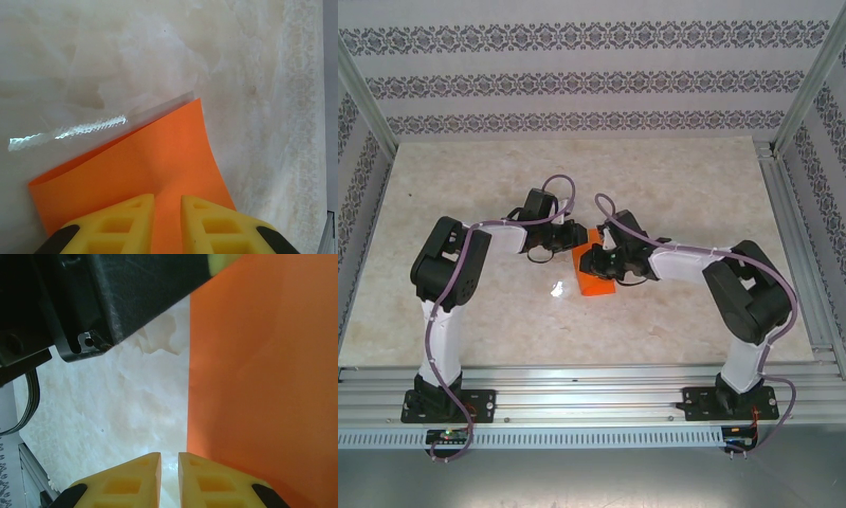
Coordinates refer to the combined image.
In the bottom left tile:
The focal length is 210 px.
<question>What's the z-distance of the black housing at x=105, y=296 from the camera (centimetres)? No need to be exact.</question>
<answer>~6 cm</answer>
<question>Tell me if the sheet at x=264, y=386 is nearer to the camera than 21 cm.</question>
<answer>yes</answer>
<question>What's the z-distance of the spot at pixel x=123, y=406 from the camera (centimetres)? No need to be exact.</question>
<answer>~19 cm</answer>
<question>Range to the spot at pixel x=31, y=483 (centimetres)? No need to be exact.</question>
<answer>~52 cm</answer>
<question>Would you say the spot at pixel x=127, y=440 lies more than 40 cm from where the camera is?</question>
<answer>no</answer>
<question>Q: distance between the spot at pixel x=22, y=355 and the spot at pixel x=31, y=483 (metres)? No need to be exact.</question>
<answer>~0.60 m</answer>
